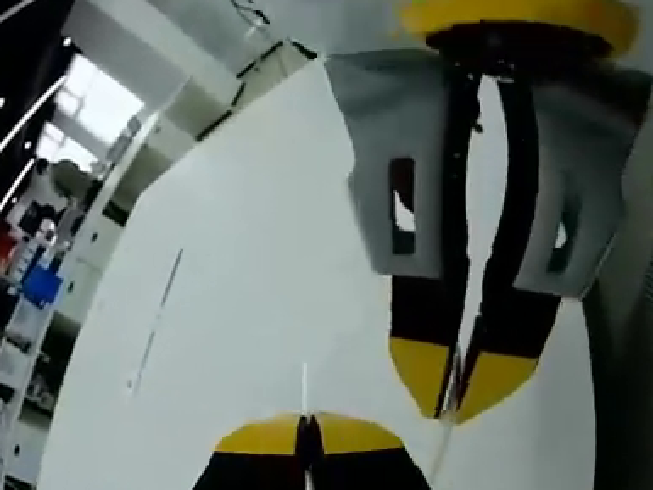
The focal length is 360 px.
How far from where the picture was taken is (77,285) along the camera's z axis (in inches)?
81.42

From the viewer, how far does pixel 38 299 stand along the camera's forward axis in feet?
6.337

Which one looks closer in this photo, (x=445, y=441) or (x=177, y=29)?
(x=445, y=441)

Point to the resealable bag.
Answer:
(304, 387)

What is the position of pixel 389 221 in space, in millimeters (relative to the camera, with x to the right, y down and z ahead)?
(18, -7, 103)

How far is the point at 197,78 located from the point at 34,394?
4294mm

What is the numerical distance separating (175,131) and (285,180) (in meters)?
3.282

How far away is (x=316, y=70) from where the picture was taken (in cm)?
69.6

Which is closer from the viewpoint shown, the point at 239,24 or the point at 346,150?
the point at 346,150

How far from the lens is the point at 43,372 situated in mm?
2599

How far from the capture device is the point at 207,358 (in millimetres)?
407

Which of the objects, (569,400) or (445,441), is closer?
(569,400)

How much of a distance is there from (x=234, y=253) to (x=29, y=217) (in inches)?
217.64

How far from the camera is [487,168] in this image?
0.948ft

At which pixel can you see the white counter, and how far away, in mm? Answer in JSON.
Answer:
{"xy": [239, 282], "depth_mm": 448}

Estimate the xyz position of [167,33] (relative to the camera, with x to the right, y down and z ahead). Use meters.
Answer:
(-2.064, -2.846, 3.838)

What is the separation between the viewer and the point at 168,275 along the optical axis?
0.625m

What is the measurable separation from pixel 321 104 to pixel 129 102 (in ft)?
17.704

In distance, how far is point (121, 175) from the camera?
2782 millimetres
